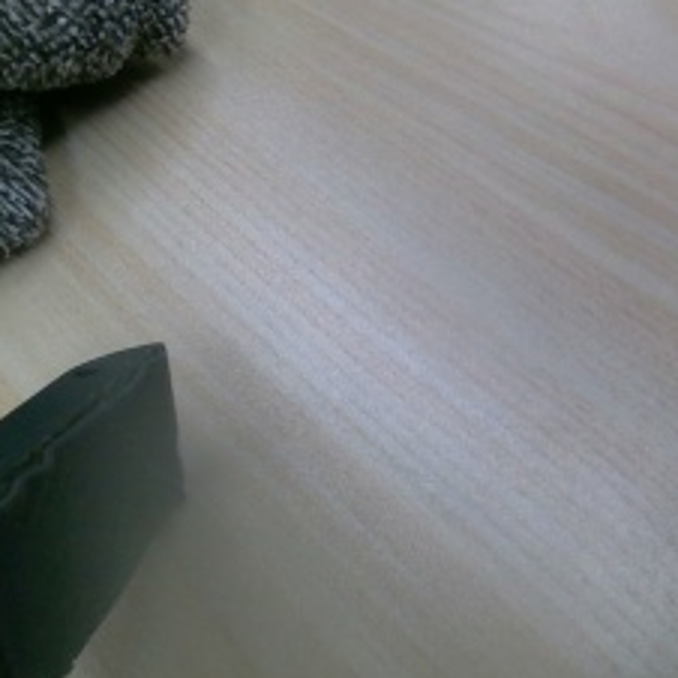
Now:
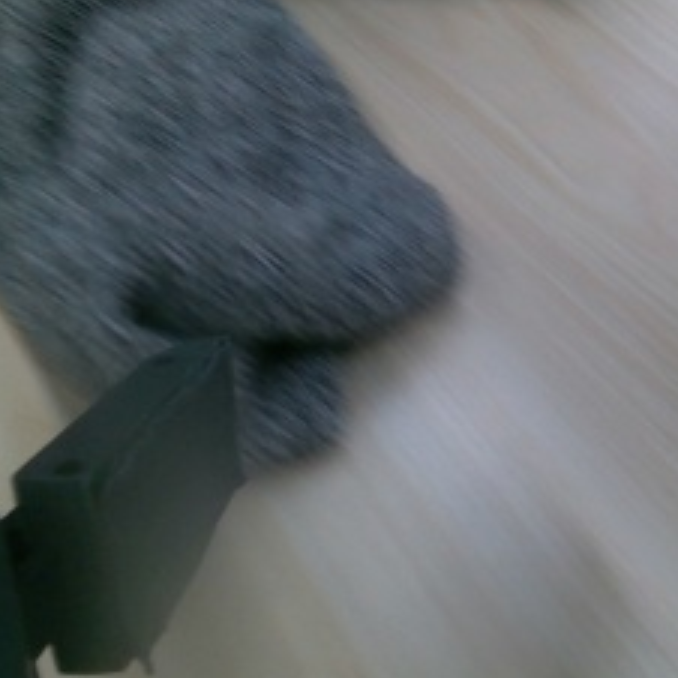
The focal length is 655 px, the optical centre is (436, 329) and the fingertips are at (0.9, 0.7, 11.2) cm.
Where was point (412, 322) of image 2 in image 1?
[140, 86]
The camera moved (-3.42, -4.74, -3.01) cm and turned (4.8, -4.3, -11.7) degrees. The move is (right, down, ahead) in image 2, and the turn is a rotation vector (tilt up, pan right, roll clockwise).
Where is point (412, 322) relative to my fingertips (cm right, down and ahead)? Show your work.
In image 1: (140, 86)
Lens distortion: small
With the camera's turn undone = (140, 86) rotated by (-4.8, 4.3, 11.7) degrees = (251, 106)
Shift in y = 106 - 322 = -216 px
Pixels from centre = 106 - 329 = -223 px
Depth = (focal length * move down - pixels from centre * move ahead) / shift = (655 * (-4.74) - (-223) * (-3.01)) / (-216) = (-3104.7 - 671.23) / (-216) = -3775.93 / (-216) = 17.5 cm
Right of the camera = (x - centre x) * depth / focal length = (412 - 436) * 17.5 / 655 = -0.6 cm
Down from the camera = (y - centre y) * depth / focal length = (322 - 329) * 17.5 / 655 = -0.2 cm
Offset = (right, down, depth) - fingertips = (-0.6, -0.2, 17.5) - (0.9, 0.7, 11.2) = (-1.5, -0.9, 6.3) cm
Would the fingertips close on that exact spot? no
